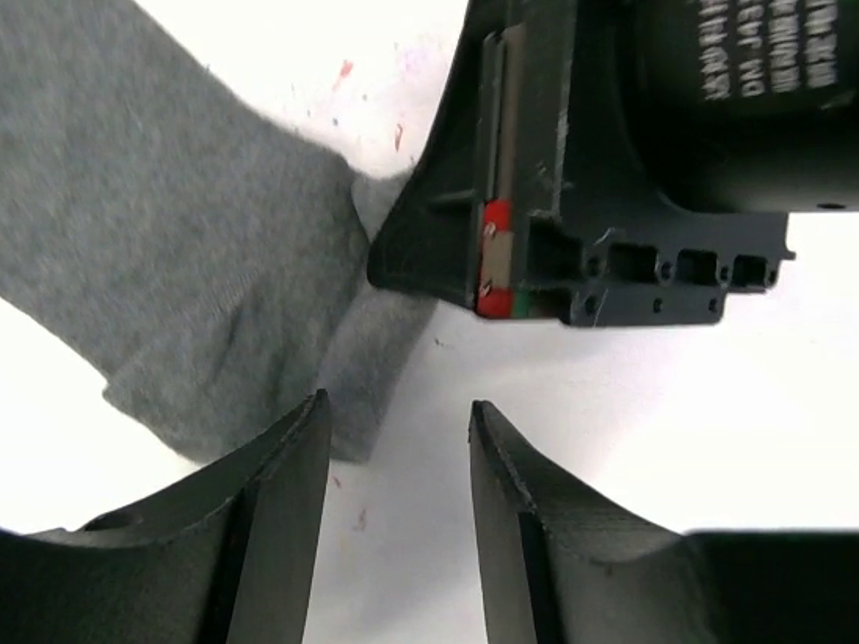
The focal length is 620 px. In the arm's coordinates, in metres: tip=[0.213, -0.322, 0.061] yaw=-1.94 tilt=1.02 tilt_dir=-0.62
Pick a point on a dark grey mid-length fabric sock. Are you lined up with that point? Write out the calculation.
Dark grey mid-length fabric sock: pixel (173, 234)
Going straight down, the gripper lands at: (350, 407)
Gap right in the picture ≈ -0.055 m
Gap up in the picture ≈ 0.050 m
Picture right, in the arm's axes = (cos(yaw), sin(yaw)) = (cos(-1.94), sin(-1.94)) = (-0.361, -0.933)
Picture up, in the arm's axes = (-sin(yaw), cos(yaw)) = (0.933, -0.361)
Move = gap right · picture right + gap up · picture up = -0.055 · (-0.361, -0.933) + 0.050 · (0.933, -0.361) = (0.067, 0.033) m
Goal = tip + move = (0.213, -0.322) + (0.067, 0.033) = (0.280, -0.289) m
Distance to move = √(0.067² + 0.033²) = 0.075 m
Lined up (within 0.02 m)? 0.075 ≥ 0.02, so no
